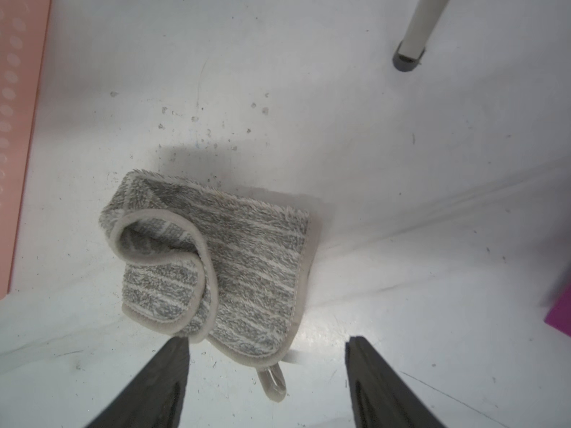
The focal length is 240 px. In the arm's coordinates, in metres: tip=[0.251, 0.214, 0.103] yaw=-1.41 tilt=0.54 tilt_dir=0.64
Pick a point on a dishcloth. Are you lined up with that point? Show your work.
Dishcloth: pixel (242, 300)
Where the gripper would land: (301, 287)
Error right in the image ≈ -0.042 m
Error up in the image ≈ -0.011 m
Image right, in the arm's axes = (cos(yaw), sin(yaw)) = (cos(-1.41), sin(-1.41)) = (0.160, -0.987)
Image up, in the arm's axes = (-sin(yaw), cos(yaw)) = (0.987, 0.160)
Move = error right × image right + error up × image up = -0.042 × (0.160, -0.987) + (-0.011) × (0.987, 0.160) = (-0.018, 0.040) m
Target = tip + move = (0.251, 0.214) + (-0.018, 0.040) = (0.233, 0.254) m
Distance to move = √((-0.018)² + 0.040²) = 0.044 m
Lined up (within 0.02 m)? 0.044 ≥ 0.02, so no
